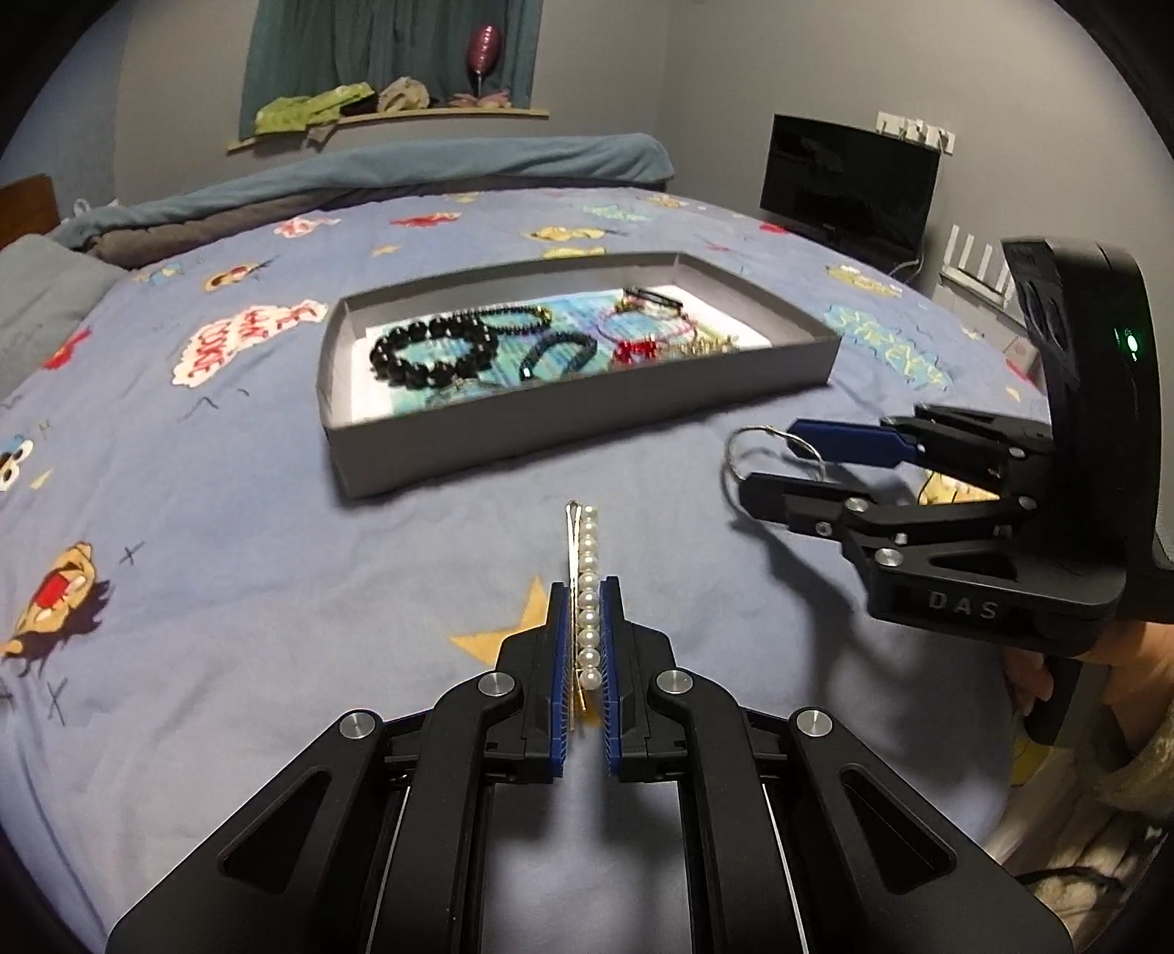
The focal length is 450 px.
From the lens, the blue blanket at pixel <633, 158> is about 42 inches away.
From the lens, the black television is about 42 inches away.
